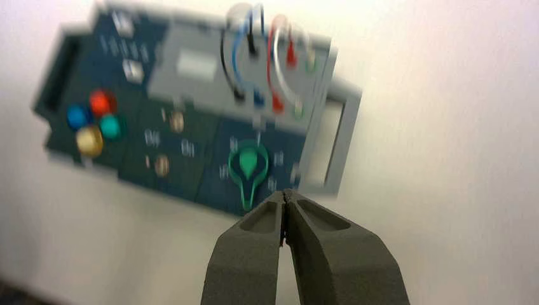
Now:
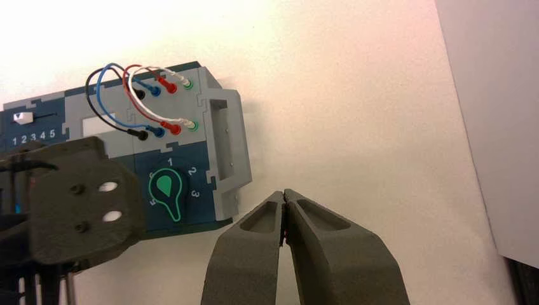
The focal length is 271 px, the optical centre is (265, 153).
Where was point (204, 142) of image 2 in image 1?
[304, 135]
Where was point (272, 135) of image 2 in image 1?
[361, 154]
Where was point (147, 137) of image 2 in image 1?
[243, 101]
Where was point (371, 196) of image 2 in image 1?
[439, 265]
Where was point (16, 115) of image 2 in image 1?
[116, 16]
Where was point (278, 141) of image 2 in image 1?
[364, 163]
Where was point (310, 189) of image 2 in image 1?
[377, 227]
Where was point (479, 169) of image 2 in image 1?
out of view
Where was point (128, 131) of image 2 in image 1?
[234, 88]
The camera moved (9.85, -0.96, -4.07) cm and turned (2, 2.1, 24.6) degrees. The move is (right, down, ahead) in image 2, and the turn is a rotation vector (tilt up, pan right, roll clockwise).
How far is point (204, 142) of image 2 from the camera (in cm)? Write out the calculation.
Same point in image 1: (304, 135)
Lens distortion: small
With the camera's turn undone = (304, 135) rotated by (-2, -2.1, -24.6) degrees = (285, 132)
Disparity in x = 285 - 204 = 81 px
Pixels from centre = 285 - 265 = 20 px
Depth = (focal length * move right - pixels from centre * move ahead) / disparity = (271 * 9.85 - 20 * (-4.07)) / 81 = (2669.35 - (-81.4)) / 81 = 2750.75 / 81 = 34.0 cm
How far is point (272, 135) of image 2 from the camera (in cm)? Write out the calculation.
Same point in image 1: (361, 154)
Lens distortion: small
With the camera's turn undone = (361, 154) rotated by (-2, -2.1, -24.6) degrees = (344, 126)
Disparity in x = 344 - 272 = 72 px
Pixels from centre = 344 - 265 = 79 px
Depth = (focal length * move right - pixels from centre * move ahead) / disparity = (271 * 9.85 - 79 * (-4.07)) / 72 = (2669.35 - (-321.53)) / 72 = 2990.88 / 72 = 41.5 cm
